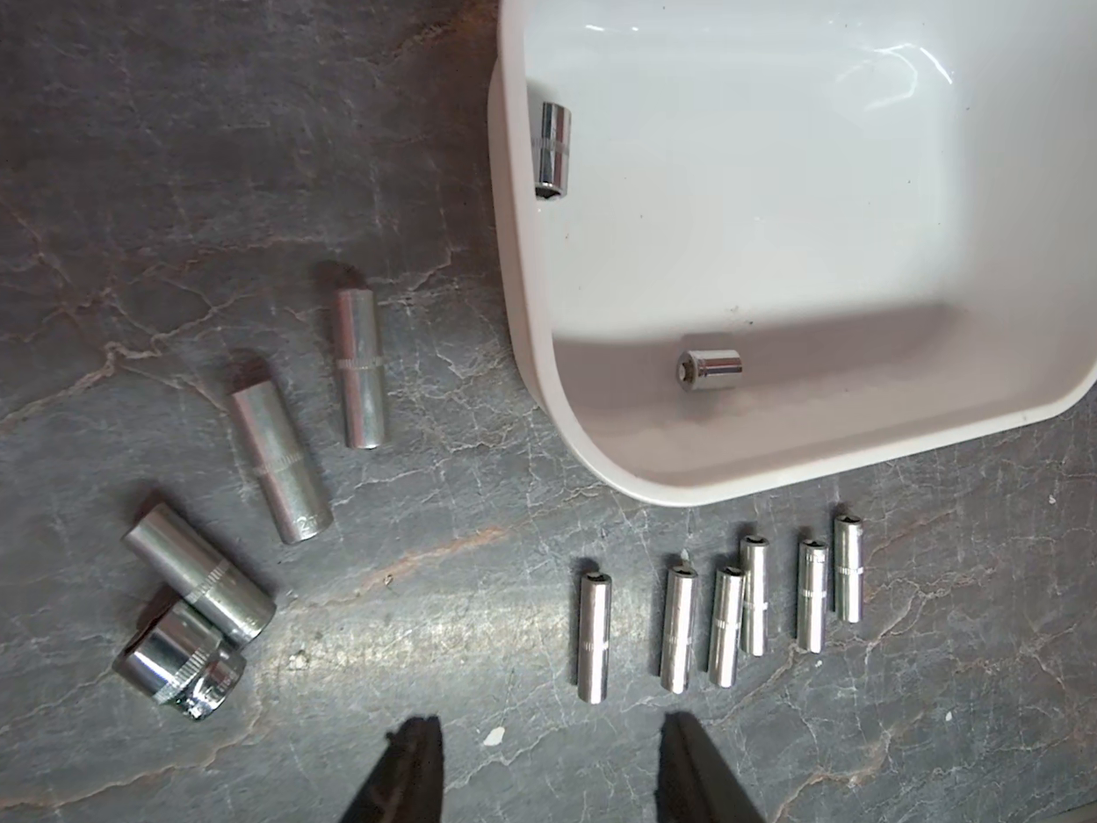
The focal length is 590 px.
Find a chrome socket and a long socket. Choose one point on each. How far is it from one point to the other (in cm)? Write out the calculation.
Chrome socket: at (170, 546), depth ≈ 17.7 cm
Long socket: at (287, 476), depth ≈ 18.4 cm
Offset in the image plane ≈ 3.7 cm
Depth offset = 18.4 - 17.7 = 0.7 cm
Distance = √(offset in the image plane² + depth offset²) = √(3.7² + 0.7²) = 3.8 cm
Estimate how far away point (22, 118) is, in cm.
16.5
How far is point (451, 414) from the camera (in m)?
0.213
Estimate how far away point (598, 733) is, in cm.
24.7
